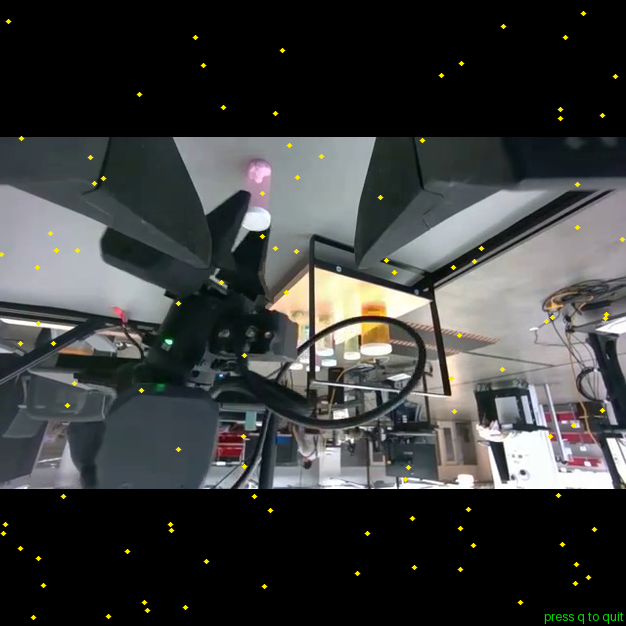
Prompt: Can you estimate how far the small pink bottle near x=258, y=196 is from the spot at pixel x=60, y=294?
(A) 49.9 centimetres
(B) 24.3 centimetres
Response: (A) 49.9 centimetres

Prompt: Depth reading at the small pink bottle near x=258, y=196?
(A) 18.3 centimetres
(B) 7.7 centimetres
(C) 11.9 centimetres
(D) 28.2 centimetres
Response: (D) 28.2 centimetres

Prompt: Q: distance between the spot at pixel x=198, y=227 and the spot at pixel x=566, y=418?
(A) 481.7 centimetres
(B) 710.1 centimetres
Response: (A) 481.7 centimetres

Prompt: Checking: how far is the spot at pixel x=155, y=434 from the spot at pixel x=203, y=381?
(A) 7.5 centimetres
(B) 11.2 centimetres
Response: (A) 7.5 centimetres

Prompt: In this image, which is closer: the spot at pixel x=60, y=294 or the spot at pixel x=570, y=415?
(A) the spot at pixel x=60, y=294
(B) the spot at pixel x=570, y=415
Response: (A) the spot at pixel x=60, y=294

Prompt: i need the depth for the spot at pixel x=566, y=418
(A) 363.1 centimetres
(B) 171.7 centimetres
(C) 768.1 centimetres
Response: (A) 363.1 centimetres

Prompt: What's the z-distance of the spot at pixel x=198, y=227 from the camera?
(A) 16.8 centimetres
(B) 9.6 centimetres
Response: (B) 9.6 centimetres

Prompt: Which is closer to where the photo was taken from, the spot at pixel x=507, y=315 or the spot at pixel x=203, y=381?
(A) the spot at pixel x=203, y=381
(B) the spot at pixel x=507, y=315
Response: (A) the spot at pixel x=203, y=381

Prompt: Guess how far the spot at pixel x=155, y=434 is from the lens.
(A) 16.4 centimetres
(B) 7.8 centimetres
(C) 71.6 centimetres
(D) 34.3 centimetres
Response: (A) 16.4 centimetres

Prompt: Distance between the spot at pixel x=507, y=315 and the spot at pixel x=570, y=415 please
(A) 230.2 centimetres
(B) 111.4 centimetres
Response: (A) 230.2 centimetres

